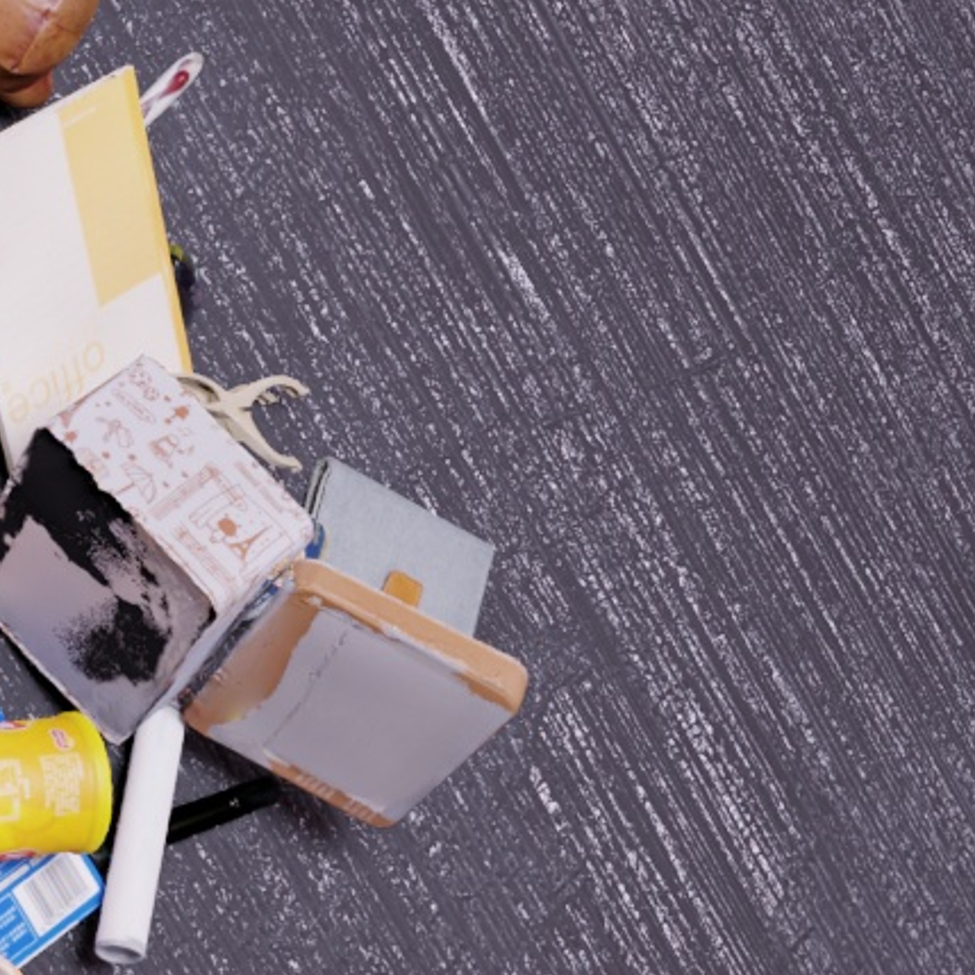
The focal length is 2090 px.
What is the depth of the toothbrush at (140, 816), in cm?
112.1
